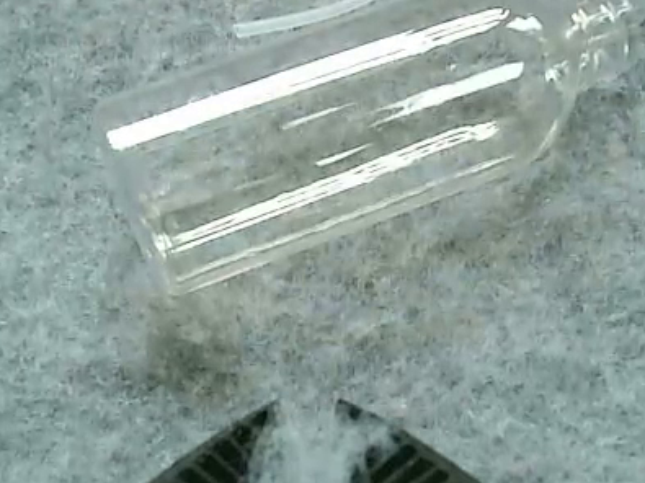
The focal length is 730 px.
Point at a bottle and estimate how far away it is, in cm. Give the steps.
Location: (417, 100)
Endpoints: (120, 206), (624, 26)
Span in pixels = sqrt((624 - 120)^2 + (206 - 26)^2) = 535 px
Real span: about 13.2 cm
Depth = focal length * real span / span in pixels = 730 * 13.2 / 535 = 18.0 cm
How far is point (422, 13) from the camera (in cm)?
18.8
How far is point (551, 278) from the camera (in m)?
0.165
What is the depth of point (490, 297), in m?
0.164
